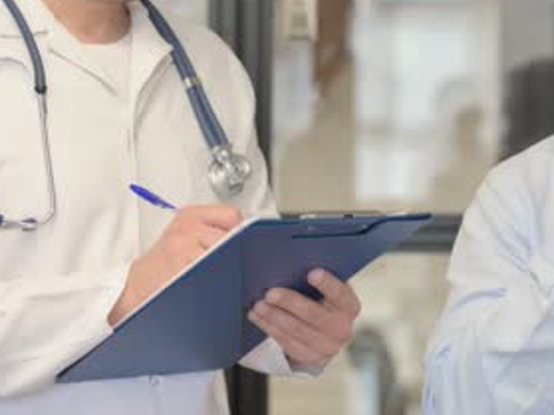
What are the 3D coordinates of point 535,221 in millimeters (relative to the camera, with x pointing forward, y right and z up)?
(2344, 332, -18)

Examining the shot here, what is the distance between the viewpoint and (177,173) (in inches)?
101

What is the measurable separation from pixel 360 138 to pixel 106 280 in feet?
4.16

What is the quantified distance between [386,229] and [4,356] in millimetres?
508

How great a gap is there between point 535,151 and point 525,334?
35cm

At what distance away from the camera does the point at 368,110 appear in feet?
11.4

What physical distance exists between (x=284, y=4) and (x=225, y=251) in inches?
59.4

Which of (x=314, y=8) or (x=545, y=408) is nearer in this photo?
(x=545, y=408)

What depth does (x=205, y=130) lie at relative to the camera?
2.59 m

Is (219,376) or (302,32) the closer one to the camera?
(219,376)

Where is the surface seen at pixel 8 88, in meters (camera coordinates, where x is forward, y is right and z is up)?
(2.46, -0.36, 0.16)

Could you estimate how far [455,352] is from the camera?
7.45 feet

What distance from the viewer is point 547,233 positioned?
231 cm

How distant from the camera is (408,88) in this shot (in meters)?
3.46

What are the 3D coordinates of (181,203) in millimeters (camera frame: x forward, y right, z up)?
(2544, -133, 6)

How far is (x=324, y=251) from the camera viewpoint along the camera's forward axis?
218 cm

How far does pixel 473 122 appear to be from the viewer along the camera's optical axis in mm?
3461

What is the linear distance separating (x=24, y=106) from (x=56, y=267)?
0.22 meters

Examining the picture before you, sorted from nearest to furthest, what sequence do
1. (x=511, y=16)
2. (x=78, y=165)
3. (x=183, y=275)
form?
1. (x=183, y=275)
2. (x=78, y=165)
3. (x=511, y=16)

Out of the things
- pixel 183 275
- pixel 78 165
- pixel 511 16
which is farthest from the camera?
pixel 511 16

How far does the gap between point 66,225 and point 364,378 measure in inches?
46.9

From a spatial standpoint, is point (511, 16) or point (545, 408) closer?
point (545, 408)

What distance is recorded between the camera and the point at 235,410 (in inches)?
136
